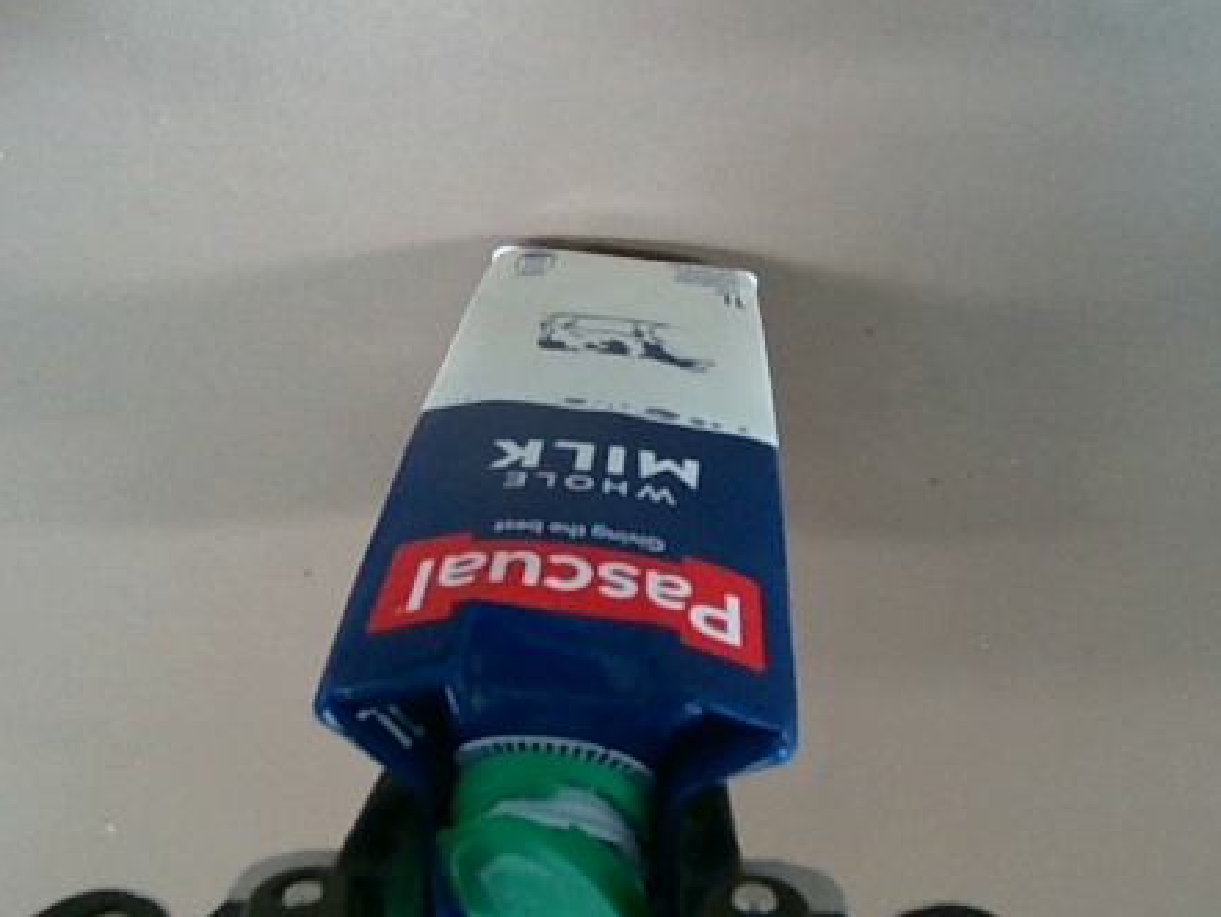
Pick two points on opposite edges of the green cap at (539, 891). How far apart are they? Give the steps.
Physical size ≈ 2.4 cm
Edges: (459, 903), (642, 878)
Size in pixels = √((642 − 459)² + (903 − 878)²) = 185 px
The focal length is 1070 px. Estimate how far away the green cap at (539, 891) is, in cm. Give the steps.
Depth = focal length × physical size ÷ size in pixels = 1070 × 2.4 ÷ 185 = 13.9 cm
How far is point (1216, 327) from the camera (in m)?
0.328
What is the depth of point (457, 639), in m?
0.141
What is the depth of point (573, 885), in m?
0.127
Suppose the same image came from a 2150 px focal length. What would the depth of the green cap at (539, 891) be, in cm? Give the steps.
Depth = focal length × physical size ÷ size in pixels = 2150 × 2.4 ÷ 185 = 27.9 cm
